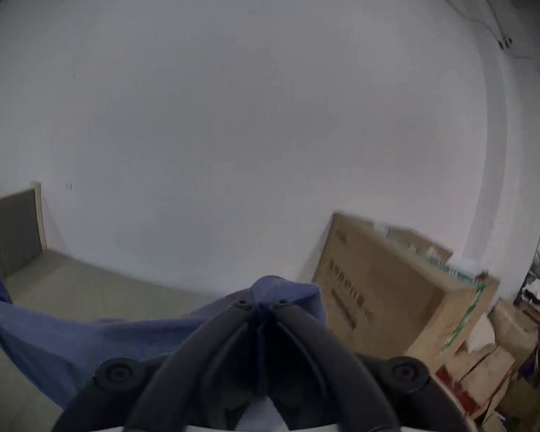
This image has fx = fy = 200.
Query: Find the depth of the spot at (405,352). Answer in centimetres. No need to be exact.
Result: 35 cm
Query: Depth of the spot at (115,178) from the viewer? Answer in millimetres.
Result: 678 mm
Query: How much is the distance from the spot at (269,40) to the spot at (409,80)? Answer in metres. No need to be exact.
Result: 0.74 m
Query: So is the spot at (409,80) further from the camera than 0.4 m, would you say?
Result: Yep
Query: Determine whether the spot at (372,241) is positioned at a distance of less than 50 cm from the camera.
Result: Nope
